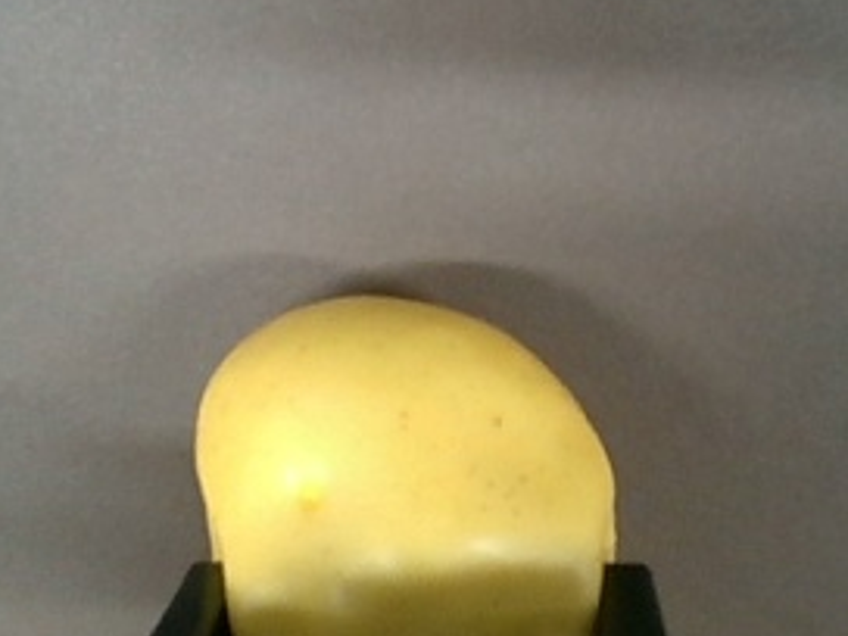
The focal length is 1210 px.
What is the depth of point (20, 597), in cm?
17.0
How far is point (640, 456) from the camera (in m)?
0.165
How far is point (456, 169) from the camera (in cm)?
15.4
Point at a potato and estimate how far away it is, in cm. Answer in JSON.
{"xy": [403, 478], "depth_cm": 12.9}
